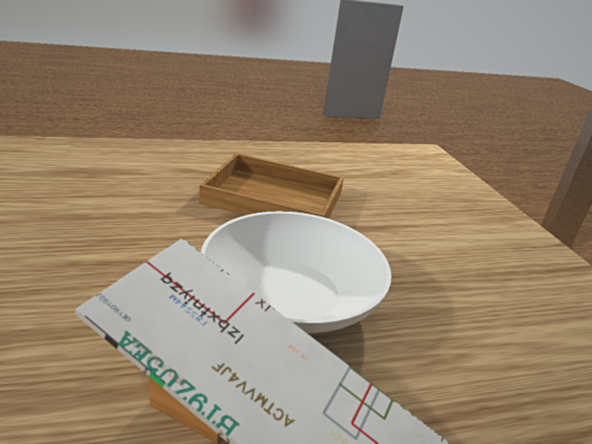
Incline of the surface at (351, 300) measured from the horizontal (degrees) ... 29°
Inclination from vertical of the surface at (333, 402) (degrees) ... 71°
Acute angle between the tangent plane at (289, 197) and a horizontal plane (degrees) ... 0°
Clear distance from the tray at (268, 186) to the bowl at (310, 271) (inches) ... 1.5 inches
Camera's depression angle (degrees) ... 30°
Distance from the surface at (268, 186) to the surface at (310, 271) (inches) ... 7.6 inches
